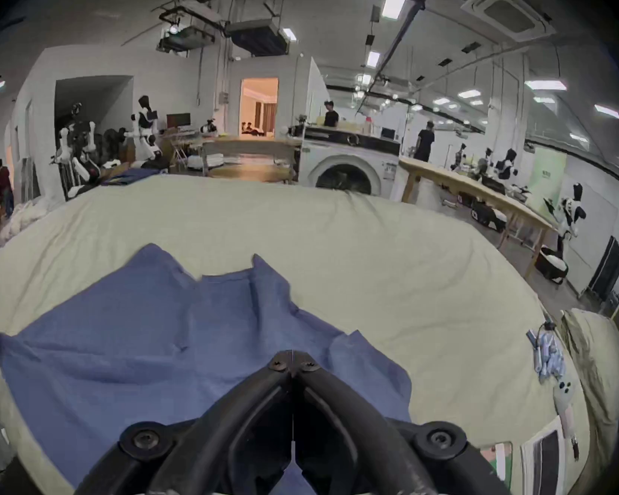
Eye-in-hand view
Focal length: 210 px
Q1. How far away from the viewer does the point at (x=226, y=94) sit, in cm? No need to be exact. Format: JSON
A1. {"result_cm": 479}

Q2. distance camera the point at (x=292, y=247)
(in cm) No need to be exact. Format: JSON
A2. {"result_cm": 44}

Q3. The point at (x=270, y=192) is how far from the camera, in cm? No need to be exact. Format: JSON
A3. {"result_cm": 77}

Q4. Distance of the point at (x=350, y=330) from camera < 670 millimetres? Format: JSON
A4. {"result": true}

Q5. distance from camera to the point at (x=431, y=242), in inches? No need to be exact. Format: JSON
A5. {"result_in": 23}

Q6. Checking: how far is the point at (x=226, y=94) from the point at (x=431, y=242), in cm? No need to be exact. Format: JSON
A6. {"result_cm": 667}

